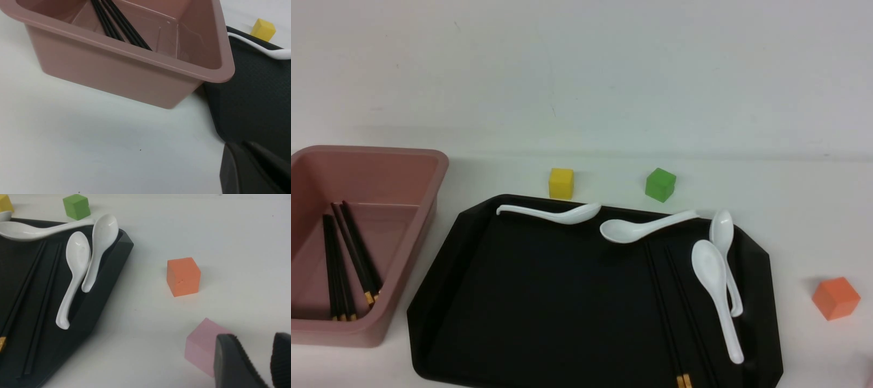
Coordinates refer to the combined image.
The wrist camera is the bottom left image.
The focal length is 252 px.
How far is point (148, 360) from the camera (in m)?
0.275
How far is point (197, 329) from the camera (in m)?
0.263
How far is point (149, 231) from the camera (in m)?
0.485
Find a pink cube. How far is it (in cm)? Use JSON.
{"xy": [201, 349], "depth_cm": 24.4}
